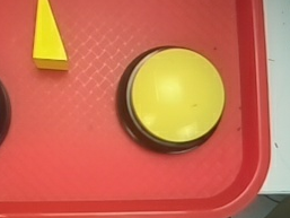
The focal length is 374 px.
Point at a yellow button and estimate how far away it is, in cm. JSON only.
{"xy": [172, 98], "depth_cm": 28.1}
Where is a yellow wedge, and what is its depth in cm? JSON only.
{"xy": [49, 30], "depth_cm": 28.5}
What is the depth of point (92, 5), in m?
0.315
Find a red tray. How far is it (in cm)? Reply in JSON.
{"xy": [93, 200], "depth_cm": 30.4}
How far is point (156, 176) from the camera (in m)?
0.308
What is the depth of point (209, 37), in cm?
31.8
